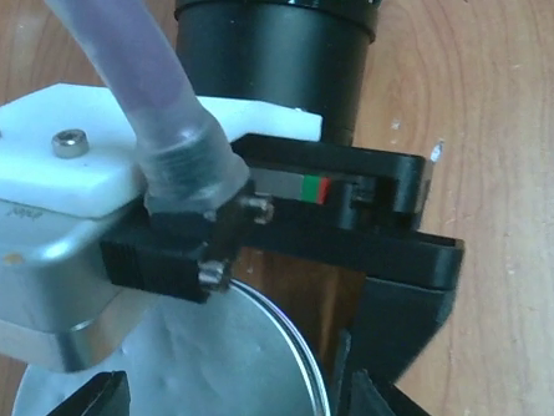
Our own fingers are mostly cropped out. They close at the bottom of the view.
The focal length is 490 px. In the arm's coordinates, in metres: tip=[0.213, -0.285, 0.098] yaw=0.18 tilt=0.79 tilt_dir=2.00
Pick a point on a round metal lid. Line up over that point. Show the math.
Round metal lid: pixel (232, 410)
Going straight down, the gripper lands at: (261, 403)
Offset right in the image ≈ -0.007 m
Offset up in the image ≈ -0.002 m
Image right, in the arm's axes = (cos(yaw), sin(yaw)) = (cos(0.18), sin(0.18)) = (0.984, 0.179)
Image up, in the arm's axes = (-sin(yaw), cos(yaw)) = (-0.179, 0.984)
Move = offset right * image right + offset up * image up = -0.007 * (0.984, 0.179) + (-0.002) * (-0.179, 0.984) = (-0.007, -0.003) m
Target = tip + move = (0.213, -0.285) + (-0.007, -0.003) = (0.206, -0.288) m
Length of the move = sqrt((-0.007)^2 + (-0.003)^2) = 0.008 m
Lined up to begin with (within 0.02 m)? 0.008 < 0.02, so yes
